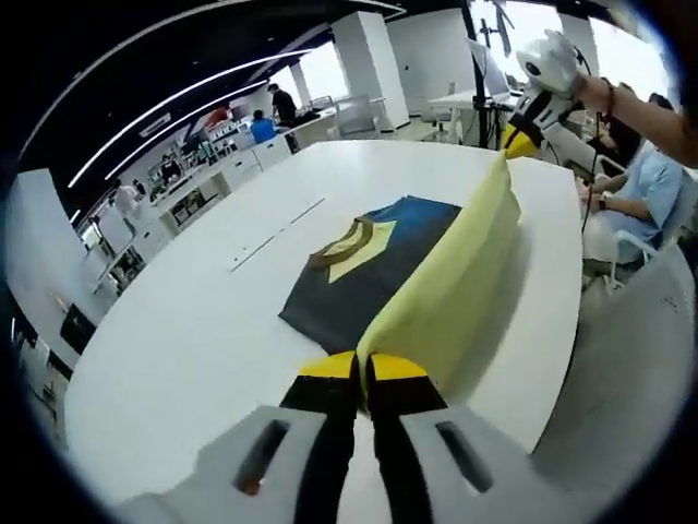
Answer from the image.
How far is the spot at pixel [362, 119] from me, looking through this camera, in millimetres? Roughly 2497 mm.
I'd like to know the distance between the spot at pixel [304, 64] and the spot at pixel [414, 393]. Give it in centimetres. My estimate is 693.3 cm.
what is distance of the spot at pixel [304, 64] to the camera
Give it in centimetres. Somewhere near 444.7 cm.
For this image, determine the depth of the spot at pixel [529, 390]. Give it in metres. I'd estimate 0.157 m.
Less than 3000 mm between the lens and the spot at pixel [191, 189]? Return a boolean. True
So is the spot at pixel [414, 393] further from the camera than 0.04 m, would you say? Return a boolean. True
